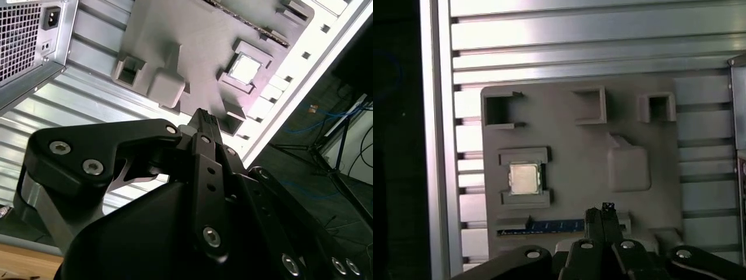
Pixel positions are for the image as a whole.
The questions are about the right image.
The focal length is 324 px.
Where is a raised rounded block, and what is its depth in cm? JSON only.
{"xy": [629, 165], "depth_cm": 22.1}
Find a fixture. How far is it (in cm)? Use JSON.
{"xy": [583, 165], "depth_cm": 36.1}
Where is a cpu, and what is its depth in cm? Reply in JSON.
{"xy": [525, 178], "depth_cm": 34.9}
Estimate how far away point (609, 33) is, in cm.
37.2
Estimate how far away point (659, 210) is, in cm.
35.7
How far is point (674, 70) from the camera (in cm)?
36.8
